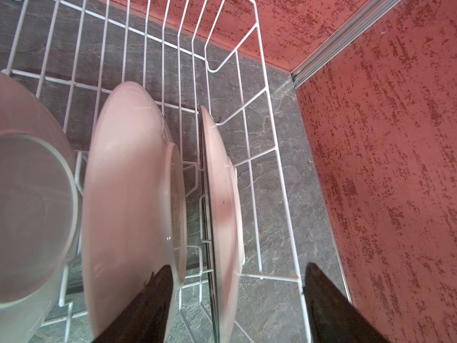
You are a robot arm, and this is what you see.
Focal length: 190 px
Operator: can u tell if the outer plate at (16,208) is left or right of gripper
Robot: Easy: left.
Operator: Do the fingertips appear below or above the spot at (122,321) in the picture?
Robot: In the picture, the fingertips are above the spot at (122,321).
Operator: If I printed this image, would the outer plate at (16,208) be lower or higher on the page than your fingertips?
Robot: The outer plate at (16,208) is higher in the image.
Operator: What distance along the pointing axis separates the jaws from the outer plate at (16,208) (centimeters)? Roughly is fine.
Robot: Around 4cm forward.
